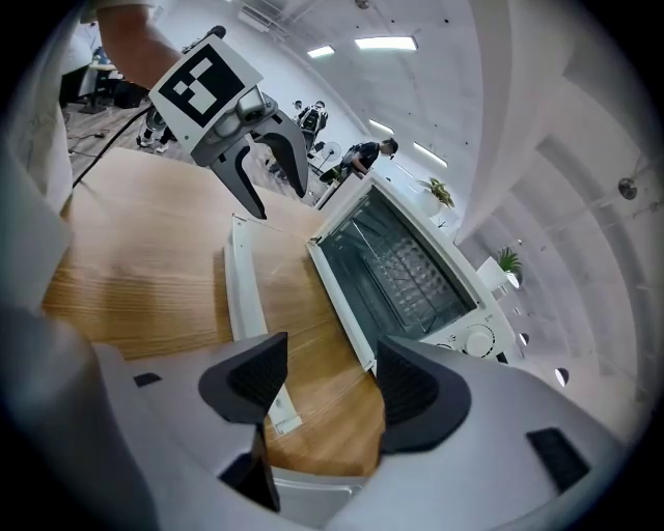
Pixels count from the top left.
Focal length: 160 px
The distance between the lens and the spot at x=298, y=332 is 25 cm.
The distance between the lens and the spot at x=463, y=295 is 21 cm.
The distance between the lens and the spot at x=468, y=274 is 19 cm.
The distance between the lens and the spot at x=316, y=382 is 21 cm.
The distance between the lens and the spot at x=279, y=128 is 14 cm.
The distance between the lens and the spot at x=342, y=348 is 29 cm.
